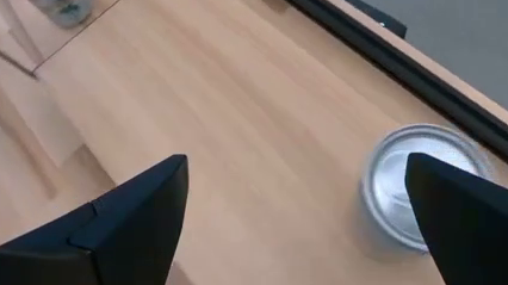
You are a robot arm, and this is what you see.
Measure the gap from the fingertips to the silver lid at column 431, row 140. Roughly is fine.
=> 8 centimeters
